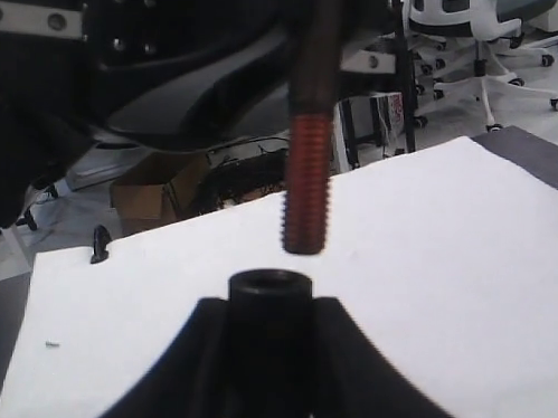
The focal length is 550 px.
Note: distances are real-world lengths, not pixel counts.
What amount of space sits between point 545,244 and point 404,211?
5.91 inches

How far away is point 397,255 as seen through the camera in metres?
0.557

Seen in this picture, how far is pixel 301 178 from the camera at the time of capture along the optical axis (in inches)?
4.97

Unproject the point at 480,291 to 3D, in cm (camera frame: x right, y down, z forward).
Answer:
(17.7, 7.2, 49.1)

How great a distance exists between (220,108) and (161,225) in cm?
198.8

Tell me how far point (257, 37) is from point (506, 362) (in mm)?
381

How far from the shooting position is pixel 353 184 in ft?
2.315

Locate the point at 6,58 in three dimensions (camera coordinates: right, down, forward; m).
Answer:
(-0.073, -0.040, 0.144)

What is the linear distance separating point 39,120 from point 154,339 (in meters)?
0.355

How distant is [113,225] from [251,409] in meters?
2.471

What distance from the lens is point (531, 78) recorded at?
2.900m

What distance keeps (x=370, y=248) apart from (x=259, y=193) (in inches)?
55.53

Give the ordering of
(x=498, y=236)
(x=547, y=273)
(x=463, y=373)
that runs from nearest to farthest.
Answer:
1. (x=463, y=373)
2. (x=547, y=273)
3. (x=498, y=236)

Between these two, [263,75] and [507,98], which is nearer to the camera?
[263,75]

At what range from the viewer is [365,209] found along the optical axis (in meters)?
0.645

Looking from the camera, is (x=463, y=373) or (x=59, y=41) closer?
(x=59, y=41)

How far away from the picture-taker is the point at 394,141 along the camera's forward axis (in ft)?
8.104

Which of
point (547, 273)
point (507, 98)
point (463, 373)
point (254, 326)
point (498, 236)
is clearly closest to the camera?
point (254, 326)

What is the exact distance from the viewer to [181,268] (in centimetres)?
62.1

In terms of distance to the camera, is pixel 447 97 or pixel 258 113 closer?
pixel 258 113

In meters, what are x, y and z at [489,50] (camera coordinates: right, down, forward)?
(1.094, -0.825, 2.855)

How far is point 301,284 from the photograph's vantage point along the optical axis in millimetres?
110

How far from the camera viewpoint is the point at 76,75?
153 mm
